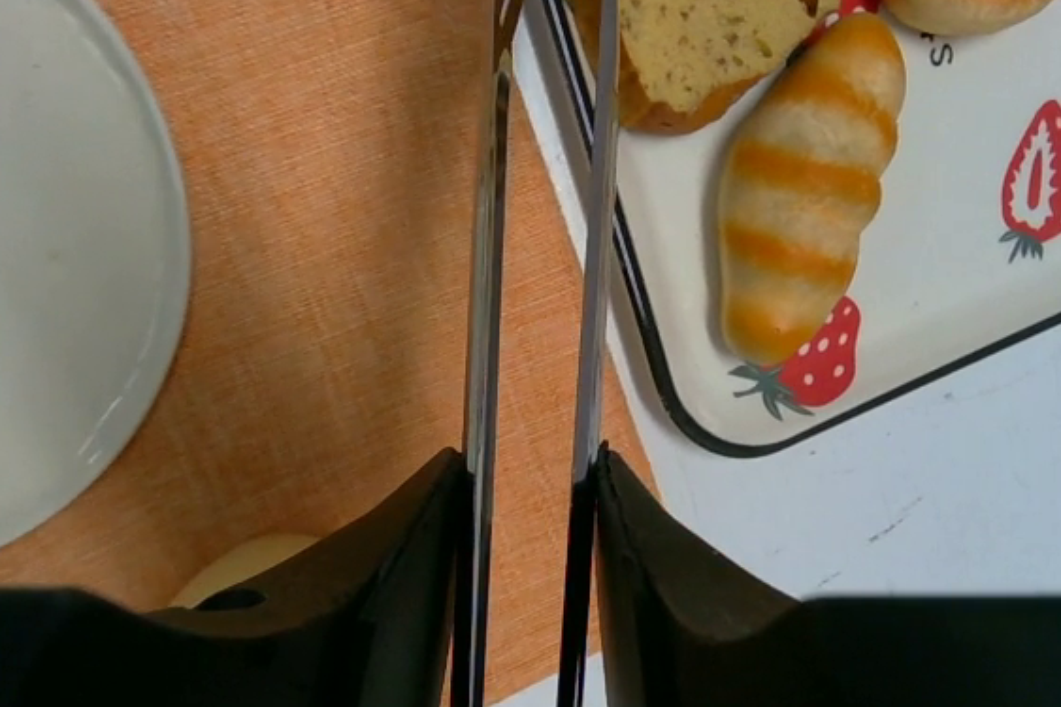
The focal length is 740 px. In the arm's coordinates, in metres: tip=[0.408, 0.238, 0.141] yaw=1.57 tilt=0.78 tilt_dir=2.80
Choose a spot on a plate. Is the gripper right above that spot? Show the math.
Plate: pixel (72, 206)
Spot straight below the gripper: (437, 379)
Gap right in the picture: about -0.106 m
Gap up in the picture: about 0.055 m
Picture right, in the arm's axes = (cos(yaw), sin(yaw)) = (cos(1.57), sin(1.57)) = (0.001, 1.000)
Picture up, in the arm's axes = (-sin(yaw), cos(yaw)) = (-1.000, 0.001)
Move = gap right * picture right + gap up * picture up = -0.106 * (0.001, 1.000) + 0.055 * (-1.000, 0.001) = (-0.055, -0.106) m
New position = tip + move = (0.408, 0.238) + (-0.055, -0.106) = (0.353, 0.132) m
Distance to move = sqrt((-0.055)^2 + (-0.106)^2) = 0.119 m
Lined up (within 0.02 m)? 0.119 >= 0.02, so no
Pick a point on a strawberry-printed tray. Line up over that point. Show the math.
Strawberry-printed tray: pixel (1018, 219)
Spot straight below the gripper: (437, 379)
Gap right in the picture: about 0.259 m
Gap up in the picture: about 0.062 m
Picture right, in the arm's axes = (cos(yaw), sin(yaw)) = (cos(1.57), sin(1.57)) = (0.001, 1.000)
Picture up, in the arm's axes = (-sin(yaw), cos(yaw)) = (-1.000, 0.001)
Move = gap right * picture right + gap up * picture up = 0.259 * (0.001, 1.000) + 0.062 * (-1.000, 0.001) = (-0.062, 0.259) m
New position = tip + move = (0.408, 0.238) + (-0.062, 0.259) = (0.346, 0.497) m
Distance to move = sqrt((-0.062)^2 + 0.259^2) = 0.266 m
Already lined up (within 0.02 m)? 0.266 >= 0.02, so no
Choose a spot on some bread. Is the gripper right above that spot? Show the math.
Bread: pixel (809, 155)
Spot straight below the gripper: (437, 379)
Gap right in the picture: about 0.123 m
Gap up in the picture: about 0.078 m
Picture right, in the arm's axes = (cos(yaw), sin(yaw)) = (cos(1.57), sin(1.57)) = (0.001, 1.000)
Picture up, in the arm's axes = (-sin(yaw), cos(yaw)) = (-1.000, 0.001)
Move = gap right * picture right + gap up * picture up = 0.123 * (0.001, 1.000) + 0.078 * (-1.000, 0.001) = (-0.078, 0.123) m
New position = tip + move = (0.408, 0.238) + (-0.078, 0.123) = (0.330, 0.361) m
Distance to move = sqrt((-0.078)^2 + 0.123^2) = 0.146 m
Lined up (within 0.02 m)? 0.146 >= 0.02, so no
